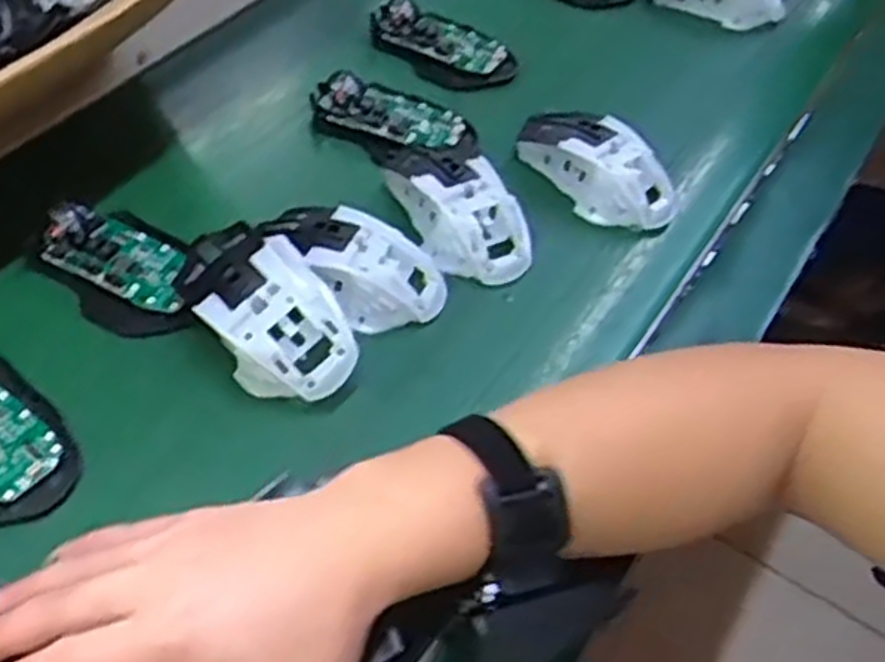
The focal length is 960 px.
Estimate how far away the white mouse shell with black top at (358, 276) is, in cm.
55.8
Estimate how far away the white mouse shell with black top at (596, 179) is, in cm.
63.0
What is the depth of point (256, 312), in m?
0.49
